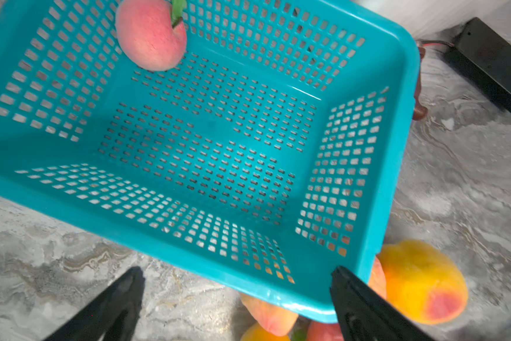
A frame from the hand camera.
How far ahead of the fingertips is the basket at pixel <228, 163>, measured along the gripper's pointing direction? 6.9 inches ahead.
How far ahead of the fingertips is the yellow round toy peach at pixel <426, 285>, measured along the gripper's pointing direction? 2.6 inches ahead.
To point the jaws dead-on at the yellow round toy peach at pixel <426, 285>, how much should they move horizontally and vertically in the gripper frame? Move 7.6 inches to the right and 4.2 inches down.
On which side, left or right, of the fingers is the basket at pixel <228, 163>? That's left.
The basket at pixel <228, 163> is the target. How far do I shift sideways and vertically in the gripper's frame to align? Aligning the claw with the basket at pixel <228, 163> in the gripper's own frame takes 0.5 inches to the left and 1.1 inches down.
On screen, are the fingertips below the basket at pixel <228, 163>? Yes.
